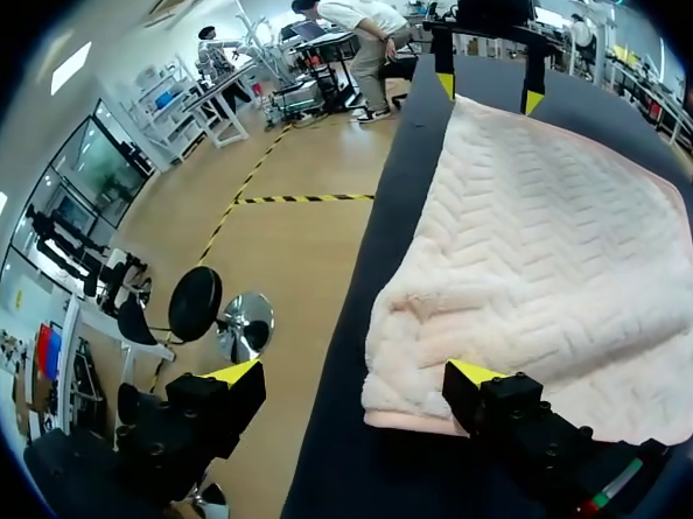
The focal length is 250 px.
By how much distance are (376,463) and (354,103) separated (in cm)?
257.2

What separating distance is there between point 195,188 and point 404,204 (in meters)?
2.73

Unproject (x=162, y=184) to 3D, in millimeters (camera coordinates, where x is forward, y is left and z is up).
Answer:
(2879, 2799, 1179)

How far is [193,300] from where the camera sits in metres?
0.85

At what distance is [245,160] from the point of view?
2.10 meters

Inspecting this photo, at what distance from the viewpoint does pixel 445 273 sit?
0.503 ft

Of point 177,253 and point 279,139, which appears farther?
point 279,139

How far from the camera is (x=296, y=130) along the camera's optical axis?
2.09 m

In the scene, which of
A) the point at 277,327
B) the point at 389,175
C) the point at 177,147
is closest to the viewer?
the point at 389,175

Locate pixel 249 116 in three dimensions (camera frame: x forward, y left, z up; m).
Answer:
(2.902, 1.390, 2.064)

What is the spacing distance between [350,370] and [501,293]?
0.11m

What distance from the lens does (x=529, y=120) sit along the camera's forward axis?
0.20 m

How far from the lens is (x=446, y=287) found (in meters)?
0.13

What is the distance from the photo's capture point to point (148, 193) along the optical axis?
3052 millimetres

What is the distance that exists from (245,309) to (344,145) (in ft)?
4.31

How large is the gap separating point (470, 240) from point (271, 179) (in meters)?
1.81

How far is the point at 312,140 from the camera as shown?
1.87 metres

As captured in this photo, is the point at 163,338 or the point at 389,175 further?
the point at 163,338

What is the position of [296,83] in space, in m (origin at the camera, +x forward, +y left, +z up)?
(2.013, 0.510, 1.802)

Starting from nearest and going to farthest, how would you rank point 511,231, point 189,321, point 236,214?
1. point 511,231
2. point 189,321
3. point 236,214

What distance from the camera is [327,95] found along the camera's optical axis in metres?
1.99

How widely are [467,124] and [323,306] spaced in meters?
0.97

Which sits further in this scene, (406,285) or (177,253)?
(177,253)
